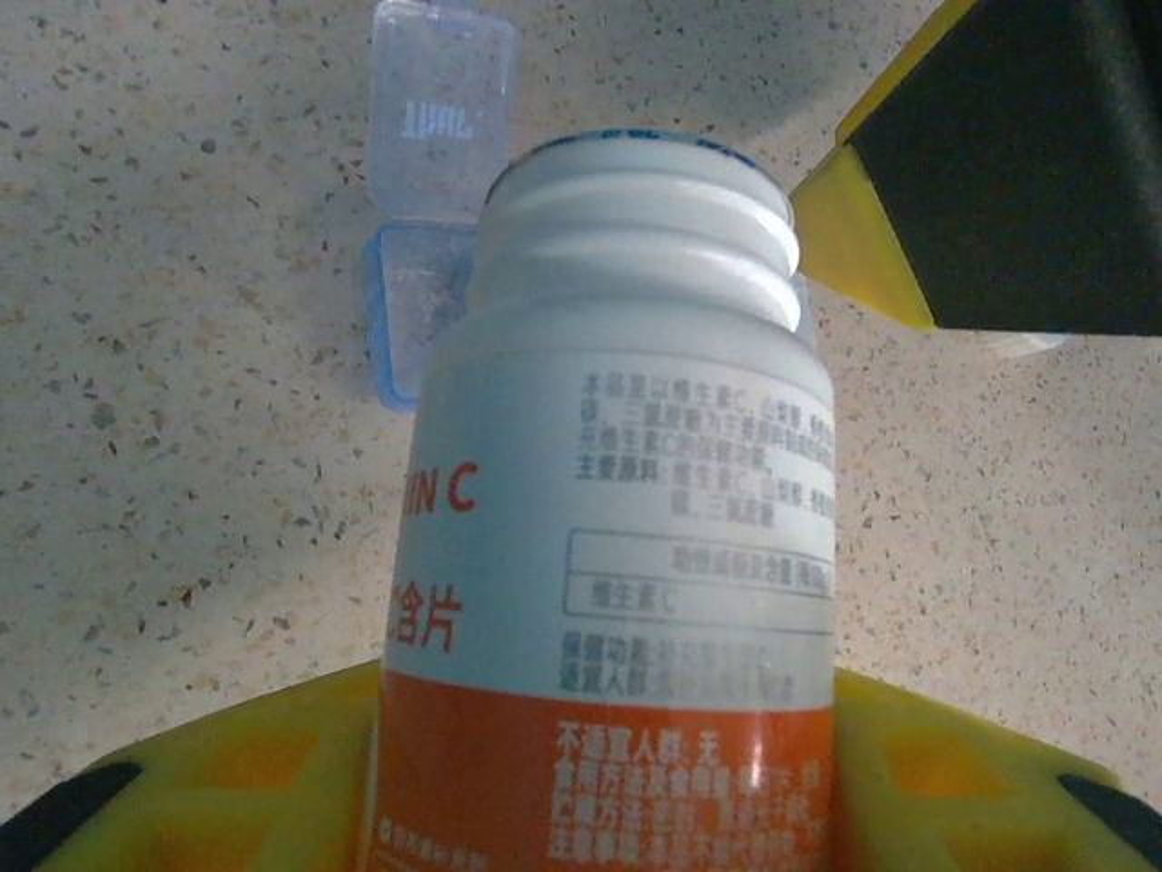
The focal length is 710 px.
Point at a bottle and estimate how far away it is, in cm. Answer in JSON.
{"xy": [610, 653], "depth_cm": 5.4}
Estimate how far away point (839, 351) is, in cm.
22.1
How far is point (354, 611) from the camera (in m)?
0.153
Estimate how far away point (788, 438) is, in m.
0.064
